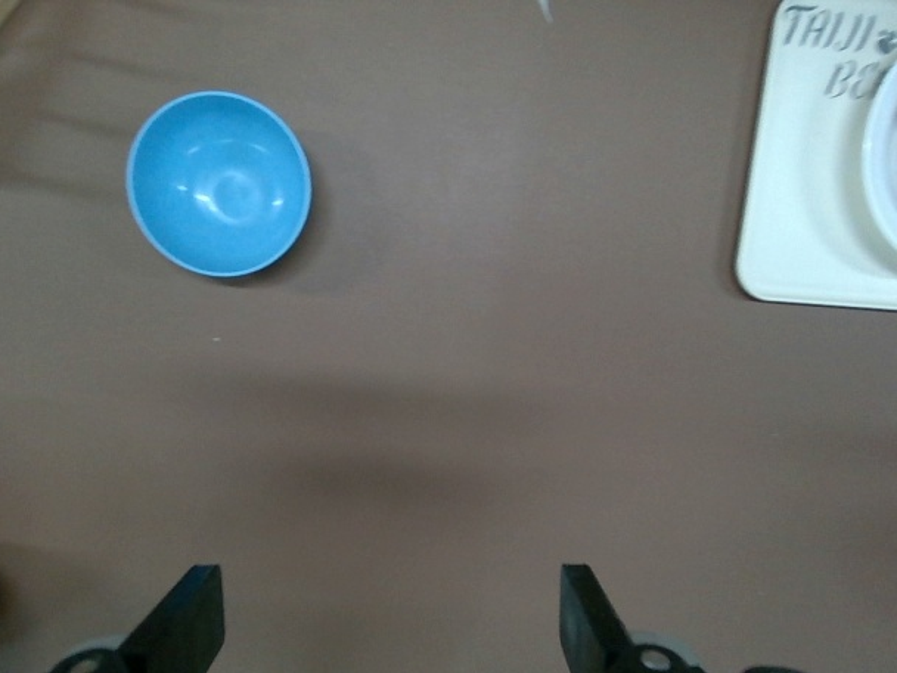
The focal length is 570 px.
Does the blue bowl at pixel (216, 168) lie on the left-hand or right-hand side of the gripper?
left
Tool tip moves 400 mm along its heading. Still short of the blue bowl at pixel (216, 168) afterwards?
no
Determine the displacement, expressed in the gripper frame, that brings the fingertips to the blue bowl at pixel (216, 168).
left: 162 mm; up: 190 mm; forward: 310 mm
